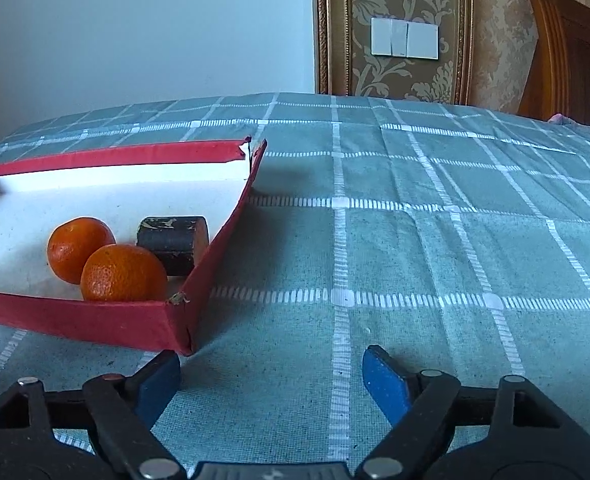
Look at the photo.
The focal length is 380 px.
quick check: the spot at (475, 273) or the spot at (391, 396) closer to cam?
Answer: the spot at (391, 396)
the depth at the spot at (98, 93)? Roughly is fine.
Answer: 77 centimeters
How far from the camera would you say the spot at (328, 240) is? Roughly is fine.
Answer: 24 centimeters
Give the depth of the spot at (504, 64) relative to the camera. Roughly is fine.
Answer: 89 centimeters
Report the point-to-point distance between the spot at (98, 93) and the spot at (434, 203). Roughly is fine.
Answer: 81 centimeters
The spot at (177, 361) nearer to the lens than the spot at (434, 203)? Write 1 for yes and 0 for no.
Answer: 1
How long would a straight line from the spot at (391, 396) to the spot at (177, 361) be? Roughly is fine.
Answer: 8 centimeters
